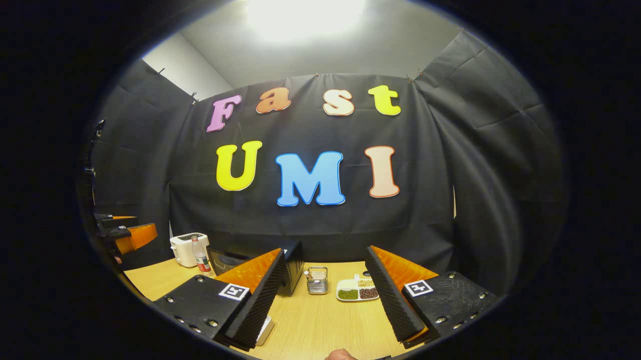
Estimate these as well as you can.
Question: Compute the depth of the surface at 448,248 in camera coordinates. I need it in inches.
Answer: About 23.3 in from the camera.

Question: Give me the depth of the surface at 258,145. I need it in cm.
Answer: The depth is 80.5 cm.

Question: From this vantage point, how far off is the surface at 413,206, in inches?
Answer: Around 27.2 in.

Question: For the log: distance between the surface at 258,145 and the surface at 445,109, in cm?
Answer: Just about 109.1 cm.

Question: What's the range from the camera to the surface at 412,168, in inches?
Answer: The camera is 28.2 in from the surface at 412,168.

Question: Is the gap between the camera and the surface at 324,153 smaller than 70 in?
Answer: yes

